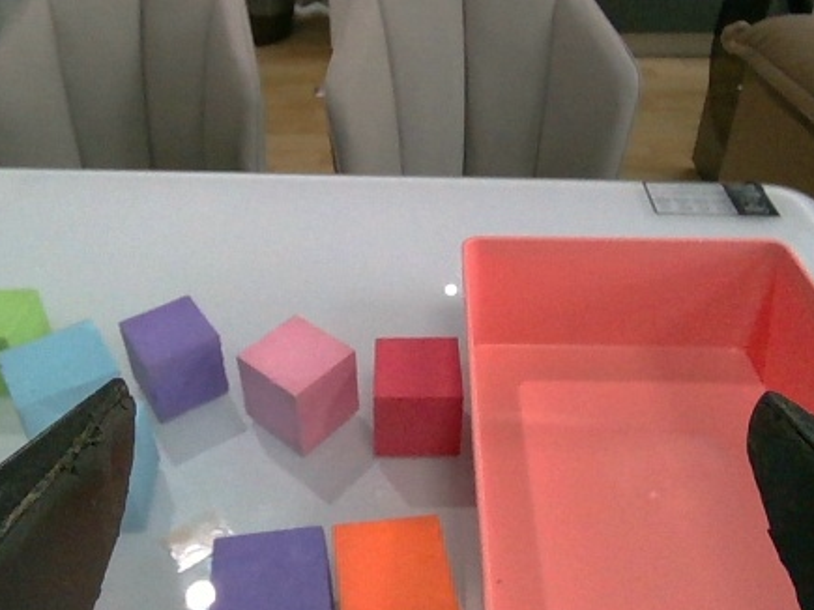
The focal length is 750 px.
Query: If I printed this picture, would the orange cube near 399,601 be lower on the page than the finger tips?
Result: yes
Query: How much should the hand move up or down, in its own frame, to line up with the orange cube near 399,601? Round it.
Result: 27 cm down
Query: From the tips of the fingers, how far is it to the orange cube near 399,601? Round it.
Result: 31 cm
